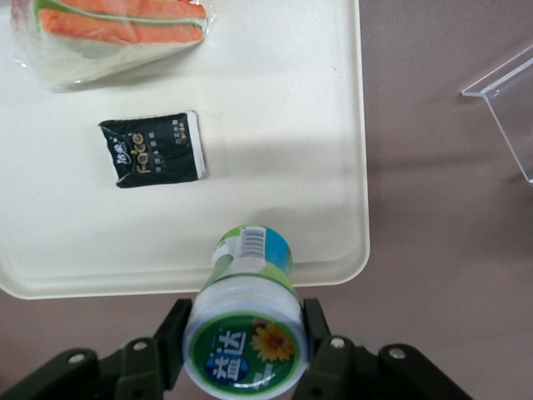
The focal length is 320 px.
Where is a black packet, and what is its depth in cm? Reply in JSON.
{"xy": [156, 152], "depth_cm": 24.9}
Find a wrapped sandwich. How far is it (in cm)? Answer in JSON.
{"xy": [104, 29], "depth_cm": 17.1}
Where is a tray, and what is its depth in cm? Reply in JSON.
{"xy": [283, 100], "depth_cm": 25.5}
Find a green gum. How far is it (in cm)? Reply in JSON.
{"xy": [246, 325], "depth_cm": 13.1}
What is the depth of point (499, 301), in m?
0.29
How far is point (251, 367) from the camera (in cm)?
13.7
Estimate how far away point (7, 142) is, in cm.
29.3
